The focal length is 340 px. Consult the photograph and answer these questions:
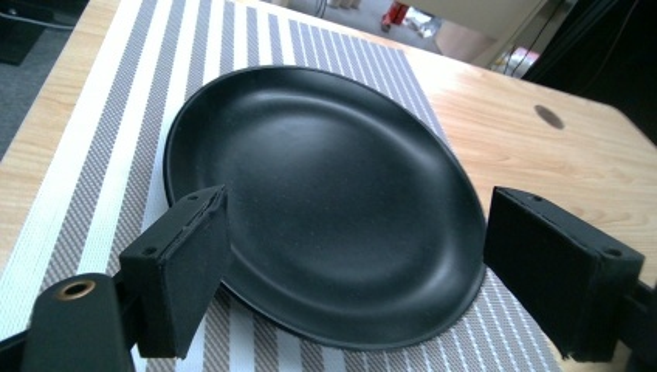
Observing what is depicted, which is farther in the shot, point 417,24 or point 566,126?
point 417,24

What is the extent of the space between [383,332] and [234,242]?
8.9cm

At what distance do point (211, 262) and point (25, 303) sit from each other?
117 millimetres

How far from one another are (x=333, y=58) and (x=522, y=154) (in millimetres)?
235

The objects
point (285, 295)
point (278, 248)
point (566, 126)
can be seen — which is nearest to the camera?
point (285, 295)

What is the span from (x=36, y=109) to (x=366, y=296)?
217 millimetres

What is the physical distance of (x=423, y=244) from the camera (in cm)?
22.6

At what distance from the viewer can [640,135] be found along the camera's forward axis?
0.563 metres

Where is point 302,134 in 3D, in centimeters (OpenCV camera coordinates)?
(-1.9, -3.9, 25.5)

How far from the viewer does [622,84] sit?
1.241 m

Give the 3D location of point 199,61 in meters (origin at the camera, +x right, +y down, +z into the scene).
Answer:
(-0.103, -0.099, 0.266)

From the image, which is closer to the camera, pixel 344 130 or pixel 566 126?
pixel 344 130

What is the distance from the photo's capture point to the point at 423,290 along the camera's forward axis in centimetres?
19.9

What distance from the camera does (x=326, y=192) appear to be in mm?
229

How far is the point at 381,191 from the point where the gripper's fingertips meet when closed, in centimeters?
13.6

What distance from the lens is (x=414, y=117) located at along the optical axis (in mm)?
278

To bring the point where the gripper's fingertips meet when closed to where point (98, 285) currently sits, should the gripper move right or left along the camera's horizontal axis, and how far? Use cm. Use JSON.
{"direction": "left", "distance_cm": 5.0}

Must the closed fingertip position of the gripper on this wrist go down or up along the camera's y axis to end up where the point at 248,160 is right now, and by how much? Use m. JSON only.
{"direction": "up", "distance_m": 0.024}

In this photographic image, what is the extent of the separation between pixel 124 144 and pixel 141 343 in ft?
0.547

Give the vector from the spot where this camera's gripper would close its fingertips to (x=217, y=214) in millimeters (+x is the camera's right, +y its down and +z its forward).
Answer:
(-37, 0, -30)

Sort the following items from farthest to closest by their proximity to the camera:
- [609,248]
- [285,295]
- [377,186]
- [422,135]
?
1. [422,135]
2. [377,186]
3. [285,295]
4. [609,248]

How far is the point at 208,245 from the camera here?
0.079 meters

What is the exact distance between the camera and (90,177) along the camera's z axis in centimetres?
17.9

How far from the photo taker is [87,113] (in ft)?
0.660

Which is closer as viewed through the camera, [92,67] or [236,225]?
[236,225]

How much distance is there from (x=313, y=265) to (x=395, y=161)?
0.379ft

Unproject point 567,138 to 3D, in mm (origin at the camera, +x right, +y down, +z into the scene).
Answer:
(321, -64, 448)
